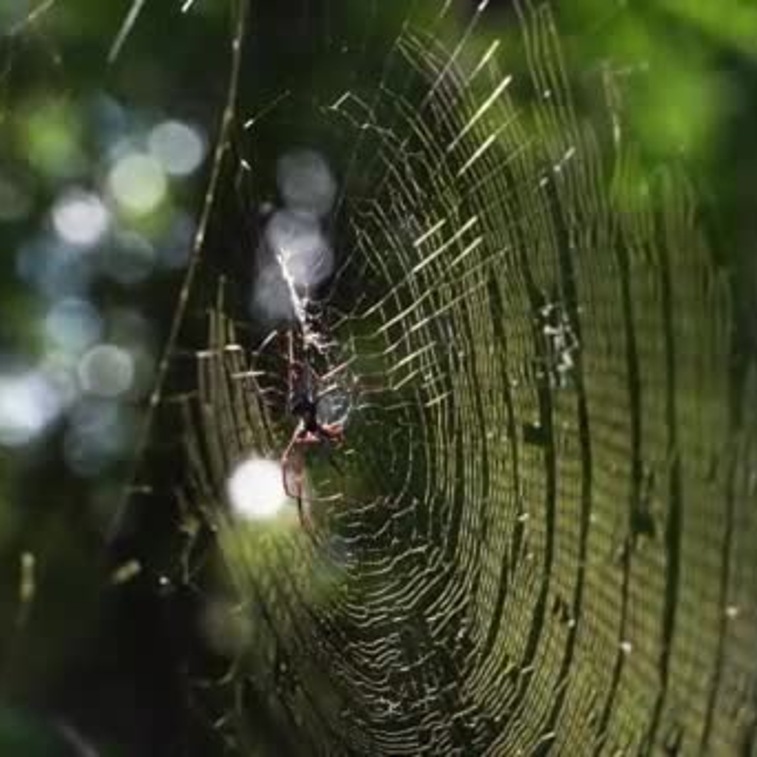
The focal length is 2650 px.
Compute the real length of the spider at (x=306, y=423). Report lengths in cm. Round it.
Roughly 6cm
From this vantage point, how far off is the spider at (x=306, y=423)? Report lengths in cm. Round it.
Roughly 88cm
